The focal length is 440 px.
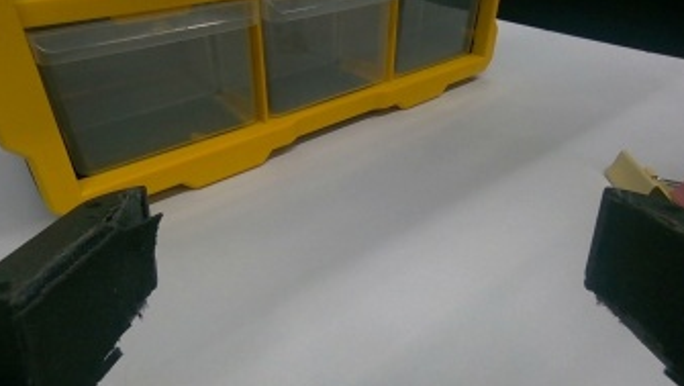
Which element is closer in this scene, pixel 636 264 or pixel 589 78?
pixel 636 264

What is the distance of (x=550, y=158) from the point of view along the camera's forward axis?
12.62 inches

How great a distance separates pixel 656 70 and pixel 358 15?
36.1 cm

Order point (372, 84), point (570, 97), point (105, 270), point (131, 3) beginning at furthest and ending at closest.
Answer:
point (570, 97) > point (372, 84) > point (131, 3) > point (105, 270)

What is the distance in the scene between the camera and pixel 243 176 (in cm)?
29.2

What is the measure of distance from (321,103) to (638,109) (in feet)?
0.931

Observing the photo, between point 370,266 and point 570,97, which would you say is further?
point 570,97

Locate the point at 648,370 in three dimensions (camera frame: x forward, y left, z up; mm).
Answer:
(185, -124, -72)

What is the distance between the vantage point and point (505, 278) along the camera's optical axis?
8.83 inches

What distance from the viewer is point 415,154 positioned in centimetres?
32.0

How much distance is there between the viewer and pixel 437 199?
276mm

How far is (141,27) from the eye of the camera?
0.214 metres

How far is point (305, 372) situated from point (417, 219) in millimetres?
114

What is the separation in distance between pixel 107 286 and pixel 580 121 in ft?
1.265

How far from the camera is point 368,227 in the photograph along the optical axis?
0.831 feet

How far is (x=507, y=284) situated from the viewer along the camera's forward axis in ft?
0.725

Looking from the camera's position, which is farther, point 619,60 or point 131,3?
point 619,60

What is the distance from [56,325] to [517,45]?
0.569 m

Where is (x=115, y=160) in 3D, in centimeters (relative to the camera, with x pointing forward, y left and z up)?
(24.9, 13.0, 1.9)

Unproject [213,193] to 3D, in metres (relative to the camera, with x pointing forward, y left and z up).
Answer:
(0.276, 0.081, 0.000)

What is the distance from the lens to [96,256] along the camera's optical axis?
71mm

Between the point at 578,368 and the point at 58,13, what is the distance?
0.271 m

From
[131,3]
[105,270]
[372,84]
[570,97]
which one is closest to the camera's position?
[105,270]
